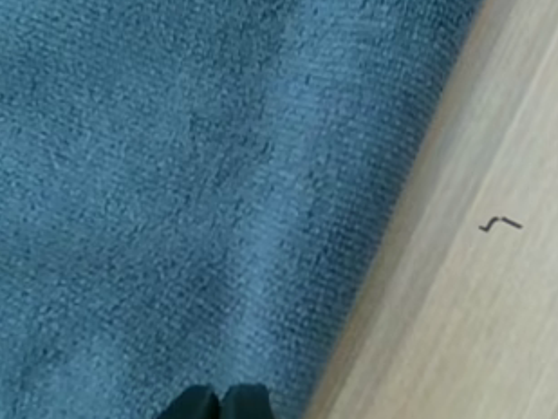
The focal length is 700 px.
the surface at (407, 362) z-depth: 6.5 in
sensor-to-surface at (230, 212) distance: 6.9 in
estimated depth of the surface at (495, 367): 6.3 in
